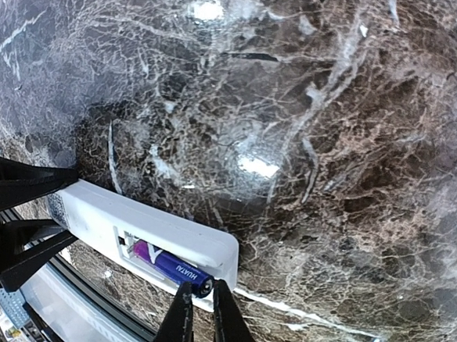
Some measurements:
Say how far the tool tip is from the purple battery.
13 mm.
